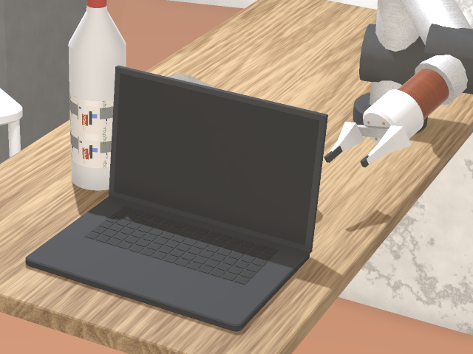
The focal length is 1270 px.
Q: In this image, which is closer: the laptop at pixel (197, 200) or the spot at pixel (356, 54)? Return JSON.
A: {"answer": "laptop at pixel (197, 200)"}
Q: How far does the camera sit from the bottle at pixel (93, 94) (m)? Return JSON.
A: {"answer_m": 1.95}
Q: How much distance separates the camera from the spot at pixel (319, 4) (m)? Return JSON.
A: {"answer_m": 2.89}
